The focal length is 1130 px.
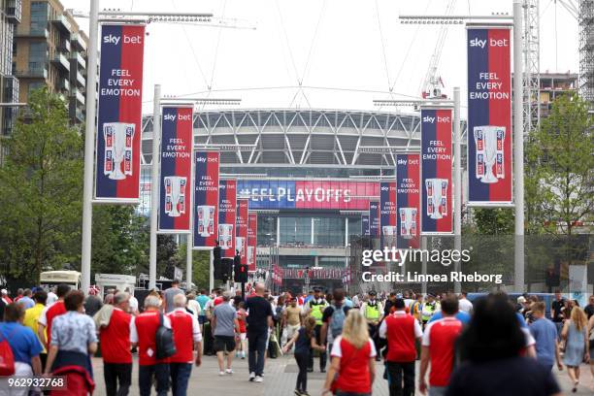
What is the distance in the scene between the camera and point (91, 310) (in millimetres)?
26188

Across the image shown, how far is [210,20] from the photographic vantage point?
30.4 meters

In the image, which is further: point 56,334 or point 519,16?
point 519,16

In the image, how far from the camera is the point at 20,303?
1200 centimetres

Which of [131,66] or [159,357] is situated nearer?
[159,357]

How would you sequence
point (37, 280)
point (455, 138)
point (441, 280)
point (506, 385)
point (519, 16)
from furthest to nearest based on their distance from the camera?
point (37, 280) > point (455, 138) > point (441, 280) > point (519, 16) > point (506, 385)

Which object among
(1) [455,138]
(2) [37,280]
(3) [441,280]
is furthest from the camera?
(2) [37,280]

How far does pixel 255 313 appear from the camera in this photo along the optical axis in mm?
22312

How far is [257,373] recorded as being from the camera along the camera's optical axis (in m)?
22.7

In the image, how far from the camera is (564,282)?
33562 millimetres

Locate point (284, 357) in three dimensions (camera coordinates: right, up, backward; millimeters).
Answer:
(-347, -4565, -32188)

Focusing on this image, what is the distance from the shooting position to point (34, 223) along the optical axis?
51.0 m

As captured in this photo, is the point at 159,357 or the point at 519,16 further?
the point at 519,16

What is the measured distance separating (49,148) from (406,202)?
15.8m

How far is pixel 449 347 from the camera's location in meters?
12.0

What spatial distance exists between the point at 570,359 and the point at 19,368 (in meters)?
12.9

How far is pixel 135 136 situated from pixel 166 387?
14.0 m

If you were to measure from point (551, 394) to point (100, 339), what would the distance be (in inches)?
375

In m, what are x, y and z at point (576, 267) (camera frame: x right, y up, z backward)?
(8.26, -2.06, -33.34)

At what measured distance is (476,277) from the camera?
37062 millimetres

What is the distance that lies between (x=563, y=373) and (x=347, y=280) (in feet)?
142

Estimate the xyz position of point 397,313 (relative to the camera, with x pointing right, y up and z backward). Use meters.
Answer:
(1.35, -1.54, -15.11)

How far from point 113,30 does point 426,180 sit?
52.5 feet
